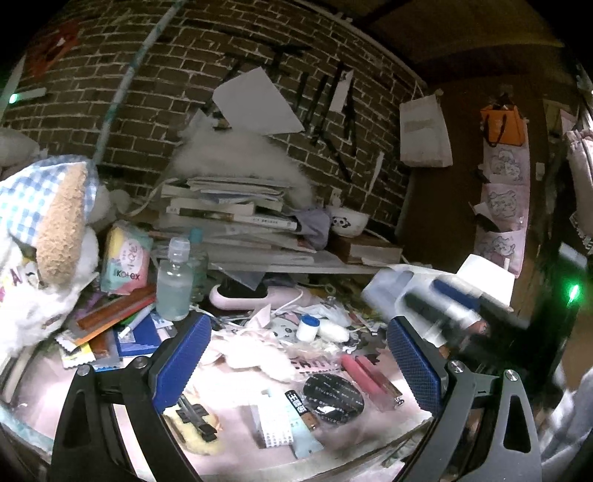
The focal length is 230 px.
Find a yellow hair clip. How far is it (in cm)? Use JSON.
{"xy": [194, 419], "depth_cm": 13.7}
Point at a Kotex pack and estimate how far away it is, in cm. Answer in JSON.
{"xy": [126, 257], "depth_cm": 24.0}
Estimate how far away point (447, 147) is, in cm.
65.4
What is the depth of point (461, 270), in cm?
38.3
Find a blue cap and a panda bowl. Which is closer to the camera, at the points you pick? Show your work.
Blue cap: pixel (311, 320), depth ≈ 31.7 cm
Panda bowl: pixel (348, 222), depth ≈ 49.9 cm
Compare the depths: 31.7 < 49.9
Closer: blue cap
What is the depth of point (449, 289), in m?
0.20
